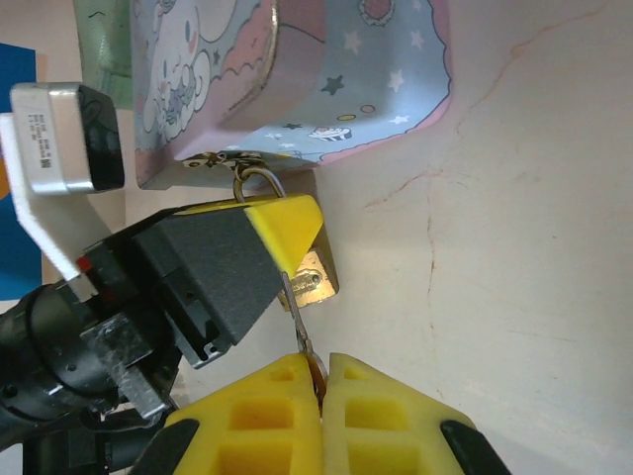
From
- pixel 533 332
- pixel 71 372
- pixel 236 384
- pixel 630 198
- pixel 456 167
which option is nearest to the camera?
pixel 236 384

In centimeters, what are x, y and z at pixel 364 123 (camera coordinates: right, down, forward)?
(1.8, -4.1, 13.9)

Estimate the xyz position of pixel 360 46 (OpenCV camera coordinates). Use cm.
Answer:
(1.3, -5.5, 11.1)

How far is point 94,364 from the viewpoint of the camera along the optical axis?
0.162 meters

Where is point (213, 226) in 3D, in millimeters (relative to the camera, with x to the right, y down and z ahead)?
(-39, -4, 151)

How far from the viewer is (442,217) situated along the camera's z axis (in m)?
0.143

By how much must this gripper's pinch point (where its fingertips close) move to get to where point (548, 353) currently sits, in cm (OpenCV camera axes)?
(6.8, 0.1, 2.0)

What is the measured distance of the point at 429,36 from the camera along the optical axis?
0.426 ft

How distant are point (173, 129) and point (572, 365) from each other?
168mm

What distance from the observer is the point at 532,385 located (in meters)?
0.117

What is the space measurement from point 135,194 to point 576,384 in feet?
2.103

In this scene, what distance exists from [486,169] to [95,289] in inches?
5.70

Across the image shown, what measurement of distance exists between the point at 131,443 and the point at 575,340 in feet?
1.545

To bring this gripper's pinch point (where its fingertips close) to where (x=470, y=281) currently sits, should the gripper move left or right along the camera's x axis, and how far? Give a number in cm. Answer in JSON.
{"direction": "right", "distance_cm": 5.3}

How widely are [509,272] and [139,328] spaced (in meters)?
0.128

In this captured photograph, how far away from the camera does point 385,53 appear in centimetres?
11.7

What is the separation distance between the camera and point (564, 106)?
4.28 inches

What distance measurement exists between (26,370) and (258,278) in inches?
4.15

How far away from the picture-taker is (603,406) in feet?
0.336

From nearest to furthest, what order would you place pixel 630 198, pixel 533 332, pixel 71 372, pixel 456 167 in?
pixel 630 198 < pixel 533 332 < pixel 456 167 < pixel 71 372

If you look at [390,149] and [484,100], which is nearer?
[484,100]

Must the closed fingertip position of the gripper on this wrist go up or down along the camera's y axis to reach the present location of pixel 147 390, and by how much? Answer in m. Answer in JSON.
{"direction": "down", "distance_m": 0.023}

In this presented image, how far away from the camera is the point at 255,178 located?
222 mm

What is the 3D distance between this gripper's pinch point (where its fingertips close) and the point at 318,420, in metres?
0.030

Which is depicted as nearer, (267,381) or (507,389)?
(267,381)

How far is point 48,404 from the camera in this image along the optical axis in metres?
0.166

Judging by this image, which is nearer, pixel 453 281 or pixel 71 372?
pixel 453 281
